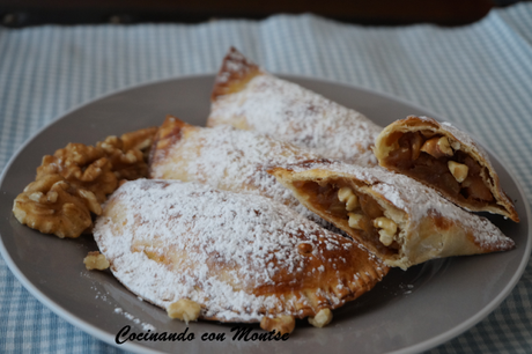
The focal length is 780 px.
Q: Range to the golden brown empanada @ (228,253)? Report lengths in centimetres.
A: roughly 32.2 cm
Q: which one is more distant point (242,284) or point (219,159)
A: point (219,159)
Q: Depth to point (196,164), please. Report lengths in centimetres.
A: roughly 38.0 cm
Q: From where this photo was taken, how far away is point (479,194)? Report lengths in centimetres.
A: roughly 34.9 cm
Q: Judging from the image, how far is point (196,164) from the golden brown empanada @ (228,253)? Report lengths in centimetres.
A: roughly 7.2 cm
Q: Measure the straight-line distance from point (219,159) to point (242,284). Report lengths in centimetres.
A: roughly 8.1 cm
